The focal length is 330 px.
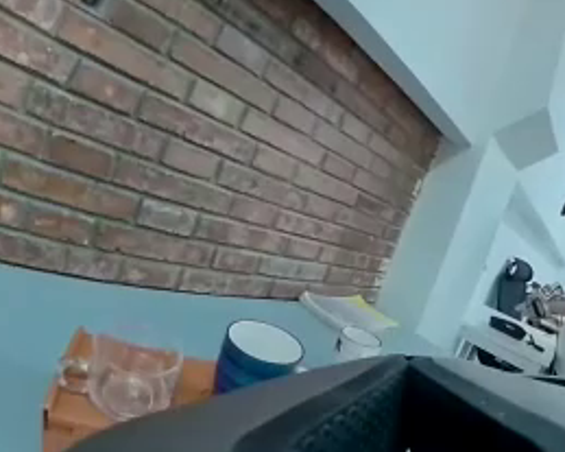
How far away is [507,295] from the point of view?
2018 mm

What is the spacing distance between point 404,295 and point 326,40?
83.4 centimetres

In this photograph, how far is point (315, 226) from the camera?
883 mm

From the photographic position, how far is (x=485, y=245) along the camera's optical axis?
115.8cm

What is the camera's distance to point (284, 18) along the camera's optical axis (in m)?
0.63

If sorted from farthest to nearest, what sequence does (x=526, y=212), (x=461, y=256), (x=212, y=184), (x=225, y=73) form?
(x=526, y=212), (x=461, y=256), (x=212, y=184), (x=225, y=73)

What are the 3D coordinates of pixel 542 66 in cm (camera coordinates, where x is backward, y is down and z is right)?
(-81.4, -56.0, 85.3)

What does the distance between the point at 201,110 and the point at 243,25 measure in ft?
0.60

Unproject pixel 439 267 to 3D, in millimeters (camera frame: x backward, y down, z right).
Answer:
(-994, 145, 504)

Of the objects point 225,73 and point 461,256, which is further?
point 461,256

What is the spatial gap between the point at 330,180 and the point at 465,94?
1.656 ft

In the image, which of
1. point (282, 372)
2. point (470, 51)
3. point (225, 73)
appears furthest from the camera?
point (470, 51)

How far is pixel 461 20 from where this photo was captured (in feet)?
2.38

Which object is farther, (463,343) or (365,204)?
(463,343)

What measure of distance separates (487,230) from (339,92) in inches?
32.66

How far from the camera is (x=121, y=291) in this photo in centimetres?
63.4

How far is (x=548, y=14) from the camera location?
81.6 cm

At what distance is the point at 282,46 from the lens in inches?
25.94

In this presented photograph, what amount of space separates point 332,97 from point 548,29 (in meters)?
0.91

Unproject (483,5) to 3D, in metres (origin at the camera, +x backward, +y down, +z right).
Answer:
(-0.751, -0.688, 0.566)

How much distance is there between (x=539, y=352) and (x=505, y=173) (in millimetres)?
839

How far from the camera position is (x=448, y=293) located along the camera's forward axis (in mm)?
1078
